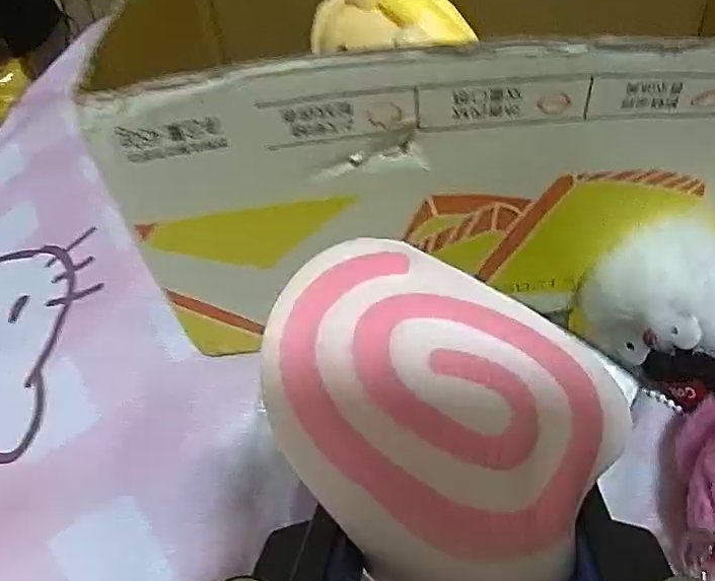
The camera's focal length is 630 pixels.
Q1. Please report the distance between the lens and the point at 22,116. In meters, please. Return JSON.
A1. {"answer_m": 0.388}

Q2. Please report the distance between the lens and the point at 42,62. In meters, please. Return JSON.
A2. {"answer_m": 0.920}

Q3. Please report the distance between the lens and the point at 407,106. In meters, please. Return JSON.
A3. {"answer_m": 0.136}

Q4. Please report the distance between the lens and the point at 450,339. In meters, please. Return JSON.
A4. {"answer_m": 0.108}

